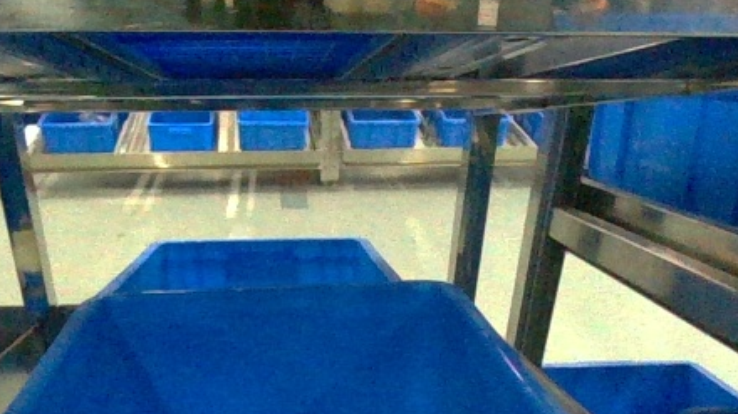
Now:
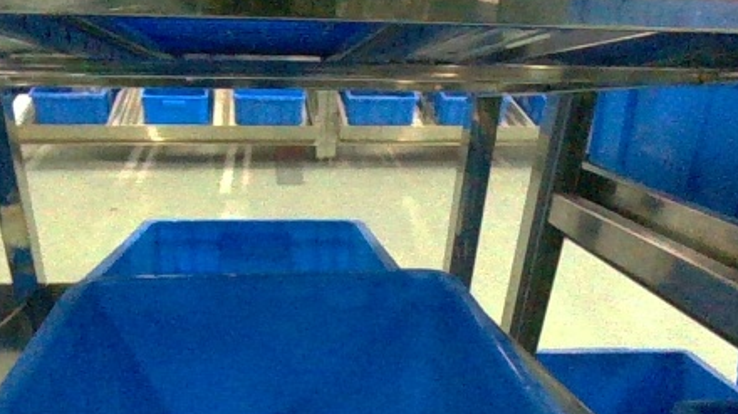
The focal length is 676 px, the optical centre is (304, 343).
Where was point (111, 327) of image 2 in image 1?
[122, 342]
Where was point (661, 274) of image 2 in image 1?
[663, 283]
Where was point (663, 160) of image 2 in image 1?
[659, 172]
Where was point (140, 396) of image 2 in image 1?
[150, 410]
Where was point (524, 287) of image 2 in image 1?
[527, 302]
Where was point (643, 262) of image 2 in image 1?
[645, 272]
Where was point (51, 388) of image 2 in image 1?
[65, 399]
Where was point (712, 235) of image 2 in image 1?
[711, 244]
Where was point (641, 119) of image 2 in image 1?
[638, 133]
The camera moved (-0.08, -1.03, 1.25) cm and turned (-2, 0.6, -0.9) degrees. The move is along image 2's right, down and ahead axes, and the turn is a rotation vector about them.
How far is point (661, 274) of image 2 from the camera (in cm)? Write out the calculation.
Match in image 1: (663, 283)
Lens distortion: small
With the camera's turn undone = (663, 283) rotated by (2, -0.6, 0.9) degrees = (656, 265)
Disparity in y = 265 - 274 = -9 px, too small to triangulate
Depth ≈ 71.1 cm
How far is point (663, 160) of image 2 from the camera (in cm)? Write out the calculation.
Match in image 1: (659, 172)
Lens distortion: small
With the camera's turn undone = (659, 172) rotated by (2, -0.6, 0.9) degrees = (656, 153)
Disparity in x = 656 - 663 = -7 px, too small to triangulate
Depth ≈ 83.7 cm
